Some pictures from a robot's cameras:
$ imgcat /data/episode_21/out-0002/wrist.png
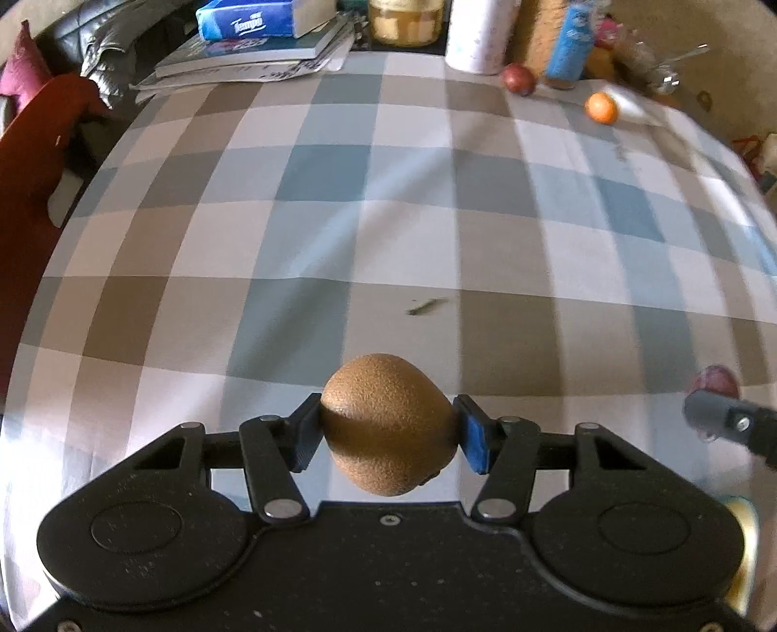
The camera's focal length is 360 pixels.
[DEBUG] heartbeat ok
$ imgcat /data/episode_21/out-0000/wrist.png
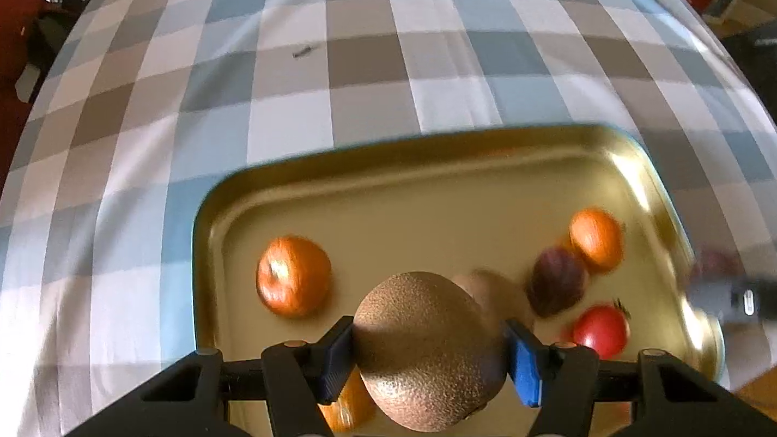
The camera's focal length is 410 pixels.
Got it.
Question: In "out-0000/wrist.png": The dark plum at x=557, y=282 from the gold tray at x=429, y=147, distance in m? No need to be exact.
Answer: It comes to 0.12 m.

